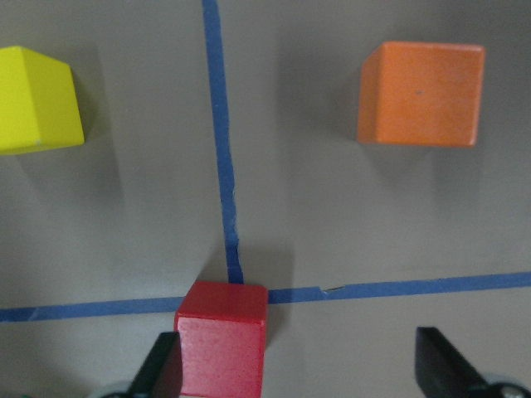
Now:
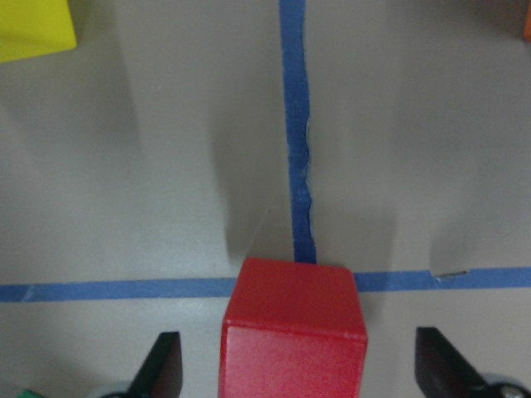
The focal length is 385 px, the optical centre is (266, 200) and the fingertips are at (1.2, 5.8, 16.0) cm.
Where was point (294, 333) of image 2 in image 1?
[222, 322]
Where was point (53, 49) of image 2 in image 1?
[68, 144]
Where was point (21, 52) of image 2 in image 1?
[47, 146]
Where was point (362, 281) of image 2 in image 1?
[275, 295]
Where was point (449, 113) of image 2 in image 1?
[320, 183]
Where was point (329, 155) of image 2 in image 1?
[248, 210]
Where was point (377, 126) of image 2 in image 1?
[277, 192]
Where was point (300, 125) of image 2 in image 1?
[229, 192]
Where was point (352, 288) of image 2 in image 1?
[264, 297]
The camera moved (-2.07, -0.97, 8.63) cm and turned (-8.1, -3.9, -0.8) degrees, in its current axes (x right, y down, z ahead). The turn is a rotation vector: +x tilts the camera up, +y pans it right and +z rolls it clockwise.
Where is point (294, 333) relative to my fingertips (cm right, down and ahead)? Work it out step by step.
Match in image 1: (222, 322)
Lens distortion: small
Without the rotation = (222, 322) rotated by (8.1, 3.9, 0.8) degrees = (248, 263)
Parallax in y = 263 − 333 = -70 px
Pixels from centre = 263 − 200 = 63 px
Depth = (focal length × move down − pixels from centre × move ahead) / parallax = (385 × (-0.97) − 63 × 8.63) / (-70) = (-373.45 − 543.69) / (-70) = -917.14 / (-70) = 13.1 cm
Right of the camera = (x − centre x) × depth / focal length = (294 − 266) × 13.1 / 385 = 1.0 cm
Down from the camera = (y − centre y) × depth / focal length = (333 − 200) × 13.1 / 385 = 4.5 cm
From the fingertips = (right, down, depth) − fingertips = (1.0, 4.5, 13.1) − (1.2, 5.8, 16.0) = (-0.2, -1.3, -2.9) cm
Between the fingers? maybe
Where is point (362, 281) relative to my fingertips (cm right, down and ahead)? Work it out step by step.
Match in image 1: (275, 295)
Lens distortion: small
Without the rotation = (275, 295) rotated by (8.1, 3.9, 0.8) degrees = (300, 239)
Parallax in x = 300 − 362 = -62 px
Pixels from centre = 300 − 266 = 34 px
Depth = (focal length × move right − pixels from centre × move ahead) / parallax = (385 × (-2.07) − 34 × 8.63) / (-62) = (-796.95 − 293.42) / (-62) = -1090.37 / (-62) = 17.6 cm
Right of the camera = (x − centre x) × depth / focal length = (362 − 266) × 17.6 / 385 = 4.4 cm
Down from the camera = (y − centre y) × depth / focal length = (281 − 200) × 17.6 / 385 = 3.7 cm
From the fingertips = (right, down, depth) − fingertips = (4.4, 3.7, 17.6) − (1.2, 5.8, 16.0) = (3.2, -2.1, 1.6) cm
Between the fingers? no
